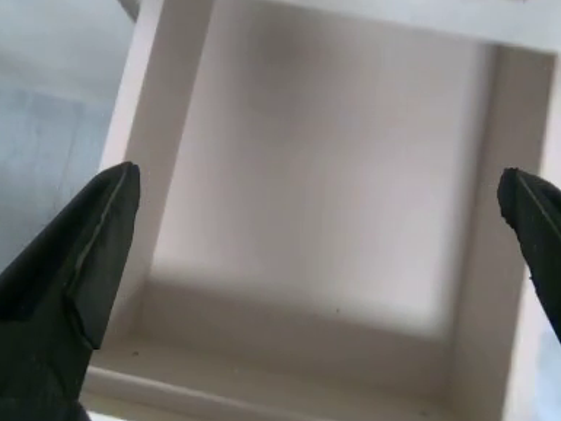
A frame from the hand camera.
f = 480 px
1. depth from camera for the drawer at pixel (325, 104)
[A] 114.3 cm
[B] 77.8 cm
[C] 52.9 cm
C
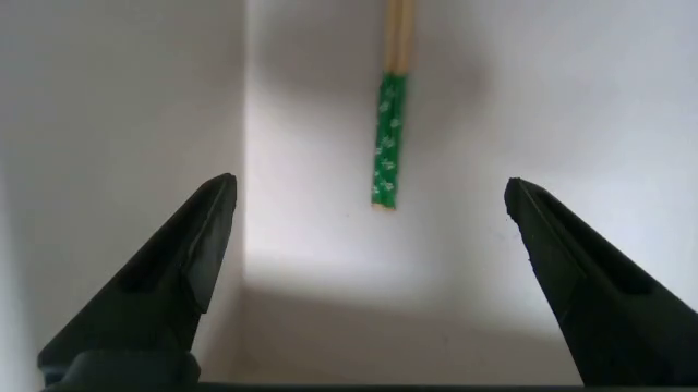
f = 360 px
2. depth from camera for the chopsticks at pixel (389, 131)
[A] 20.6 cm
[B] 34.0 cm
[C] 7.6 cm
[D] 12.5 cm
A
